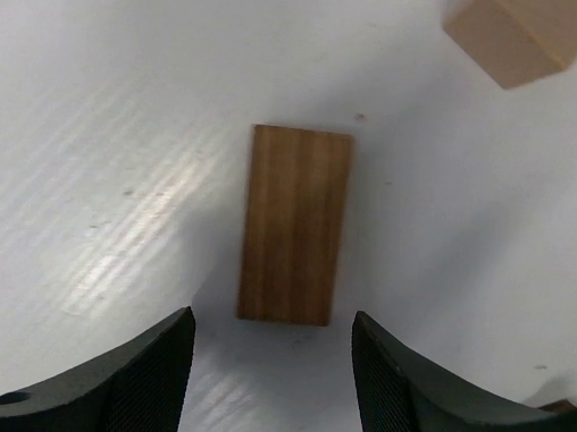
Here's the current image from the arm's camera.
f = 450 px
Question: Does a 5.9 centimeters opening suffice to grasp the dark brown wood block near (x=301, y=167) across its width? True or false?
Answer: True

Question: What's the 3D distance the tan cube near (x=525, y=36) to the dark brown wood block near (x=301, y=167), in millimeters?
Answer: ~66 millimeters

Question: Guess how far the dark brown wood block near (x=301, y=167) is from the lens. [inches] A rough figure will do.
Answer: ~5 inches

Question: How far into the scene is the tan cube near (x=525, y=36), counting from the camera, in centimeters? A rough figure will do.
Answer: ~11 centimeters

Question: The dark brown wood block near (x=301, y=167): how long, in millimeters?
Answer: ~58 millimeters

